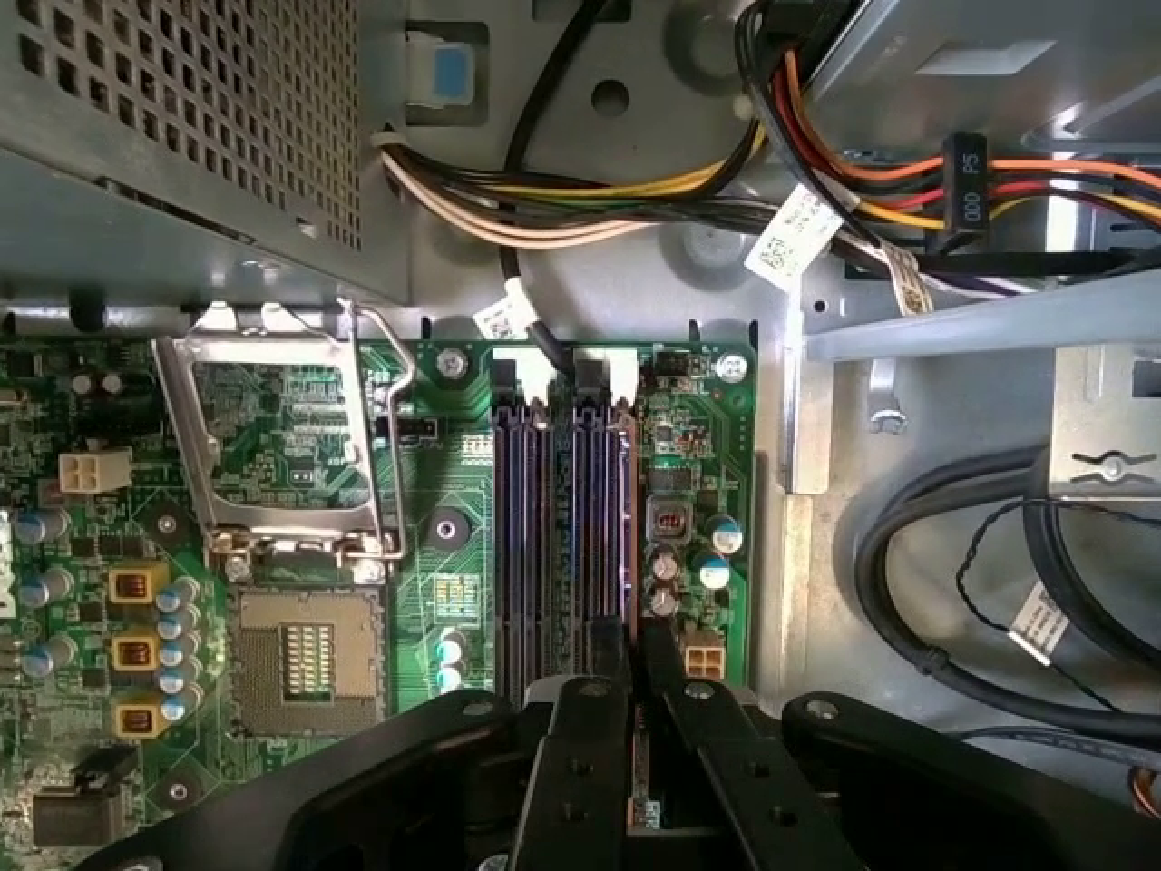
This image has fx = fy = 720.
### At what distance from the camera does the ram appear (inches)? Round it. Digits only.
7

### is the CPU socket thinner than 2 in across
Yes

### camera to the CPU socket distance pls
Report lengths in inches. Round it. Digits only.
8

